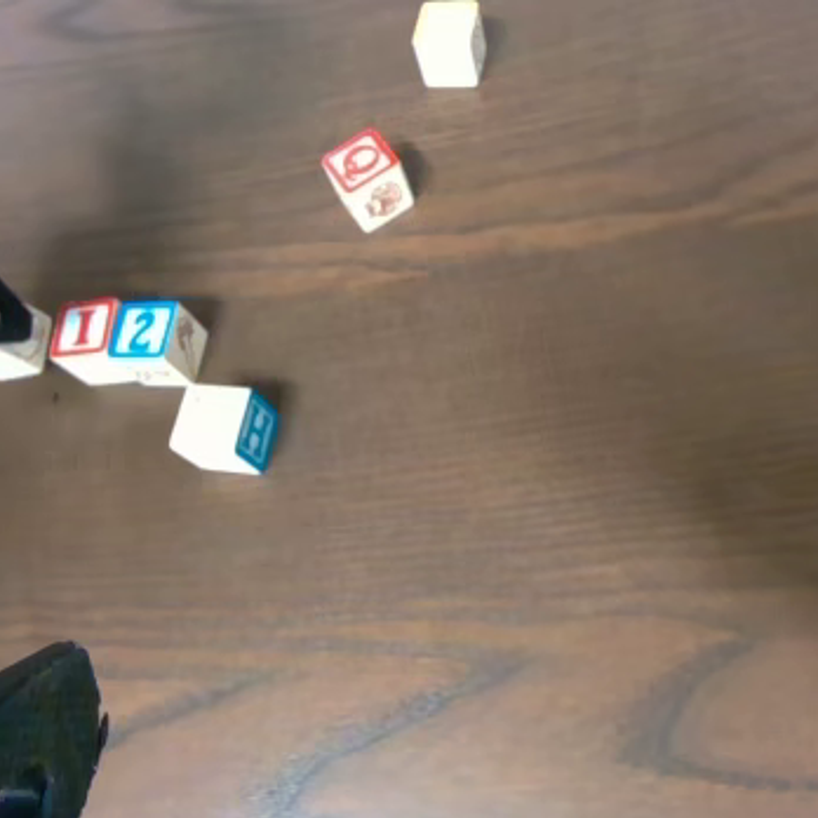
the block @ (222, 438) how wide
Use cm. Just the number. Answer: 4.0
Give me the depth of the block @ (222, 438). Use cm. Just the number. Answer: 31.7
